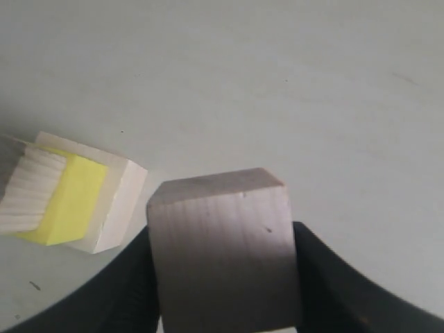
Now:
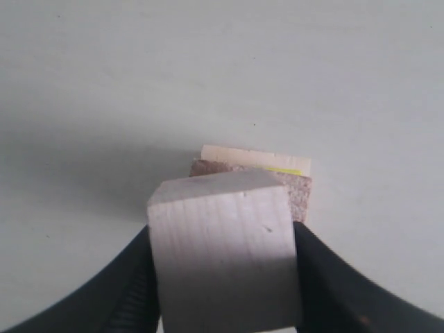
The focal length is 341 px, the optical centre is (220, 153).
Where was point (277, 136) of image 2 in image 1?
[141, 146]
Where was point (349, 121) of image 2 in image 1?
[205, 145]
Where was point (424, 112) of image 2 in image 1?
[268, 150]
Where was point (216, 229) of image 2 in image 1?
moved
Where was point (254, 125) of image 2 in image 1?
[124, 132]
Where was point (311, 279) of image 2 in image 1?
on the gripper
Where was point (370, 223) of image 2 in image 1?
hidden
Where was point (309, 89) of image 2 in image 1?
[179, 112]
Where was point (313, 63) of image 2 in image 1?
[187, 90]
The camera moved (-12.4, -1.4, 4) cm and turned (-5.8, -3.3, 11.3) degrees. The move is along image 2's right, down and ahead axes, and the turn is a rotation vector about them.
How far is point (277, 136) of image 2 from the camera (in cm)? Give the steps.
Same point in image 1: (141, 146)
Lens distortion: small
Without the rotation = (141, 146) rotated by (5.8, 3.3, -11.3) degrees = (158, 125)
Disparity in x = 158 - 277 = -119 px
Pixels from centre = 158 - 220 = -62 px
Depth = (focal length * move right - pixels from centre * move ahead) / disparity = (341 * (-12.4) - (-62) * 4) / (-119) = (-4228.4 - (-248)) / (-119) = -3980.4 / (-119) = 33.4 cm
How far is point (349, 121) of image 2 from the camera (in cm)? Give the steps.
Same point in image 1: (205, 145)
Lens distortion: small
Without the rotation = (205, 145) rotated by (5.8, 3.3, -11.3) degrees = (220, 112)
Disparity in x = 220 - 349 = -129 px
Pixels from centre = 220 - 220 = 0 px
Depth = (focal length * move right - pixels from centre * move ahead) / disparity = (341 * (-12.4) - 0 * 4) / (-129) = (-4228.4 - 0) / (-129) = -4228.4 / (-129) = 32.8 cm
